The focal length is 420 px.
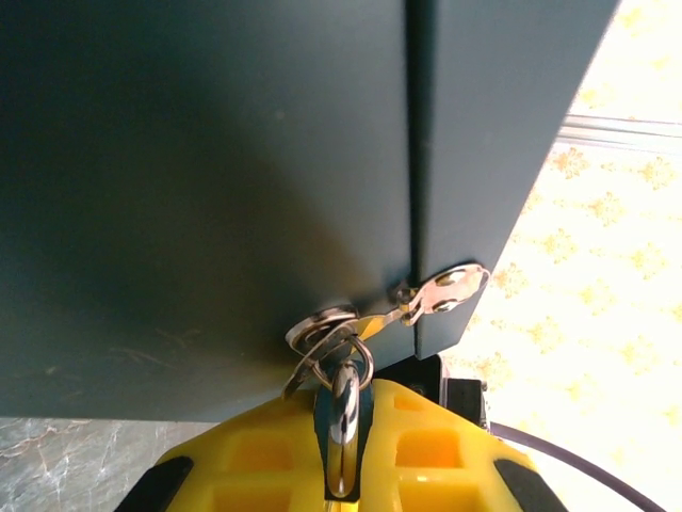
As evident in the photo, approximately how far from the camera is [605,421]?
1.901 ft

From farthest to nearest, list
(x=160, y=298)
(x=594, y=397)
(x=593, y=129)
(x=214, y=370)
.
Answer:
(x=593, y=129)
(x=594, y=397)
(x=214, y=370)
(x=160, y=298)

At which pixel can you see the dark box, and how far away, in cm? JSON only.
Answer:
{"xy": [213, 192], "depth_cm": 4.4}

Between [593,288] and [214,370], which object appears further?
[593,288]

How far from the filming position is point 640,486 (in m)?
0.55

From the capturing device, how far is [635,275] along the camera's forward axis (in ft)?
2.03

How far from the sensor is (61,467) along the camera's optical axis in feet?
0.53

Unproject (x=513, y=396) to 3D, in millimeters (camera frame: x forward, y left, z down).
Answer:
(612, -260, 204)

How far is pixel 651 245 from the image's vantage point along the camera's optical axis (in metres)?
0.62

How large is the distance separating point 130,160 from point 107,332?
0.104 feet

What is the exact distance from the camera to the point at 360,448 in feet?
0.22

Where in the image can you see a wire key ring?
(369, 362)

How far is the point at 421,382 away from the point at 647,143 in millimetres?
664

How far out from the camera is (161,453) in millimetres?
224

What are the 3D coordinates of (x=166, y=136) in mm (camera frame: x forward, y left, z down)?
(37, 15, -11)

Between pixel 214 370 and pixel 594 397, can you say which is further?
pixel 594 397

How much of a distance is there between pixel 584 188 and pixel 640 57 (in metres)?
0.20

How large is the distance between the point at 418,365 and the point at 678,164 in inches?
26.66

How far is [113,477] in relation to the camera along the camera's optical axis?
0.19 metres
